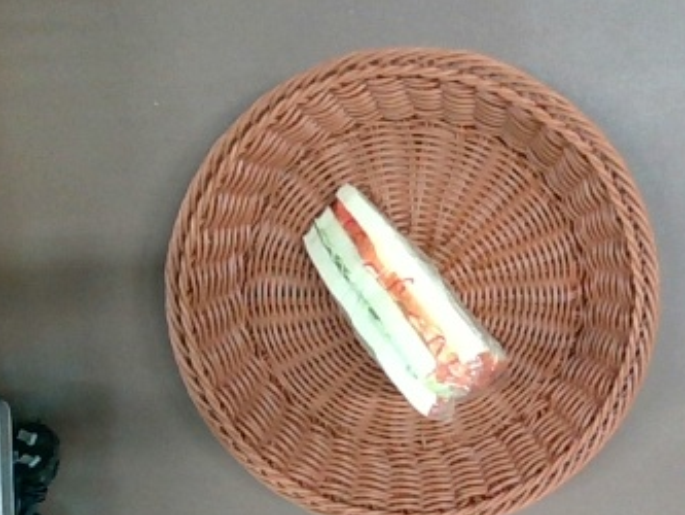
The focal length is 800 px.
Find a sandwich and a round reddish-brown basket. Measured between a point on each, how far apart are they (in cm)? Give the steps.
Sandwich: at (400, 305), depth ≈ 42.7 cm
Round reddish-brown basket: at (223, 365), depth ≈ 50.4 cm
Difference in the image plane ≈ 11.9 cm
Depth difference = 50.4 - 42.7 = 7.7 cm
Total distance = sqrt(difference in the image plane^2 + depth difference^2) = sqrt(11.9^2 + 7.7^2) = 14.2 cm
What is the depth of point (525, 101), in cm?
44.3
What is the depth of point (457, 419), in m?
0.54
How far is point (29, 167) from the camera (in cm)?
51.1
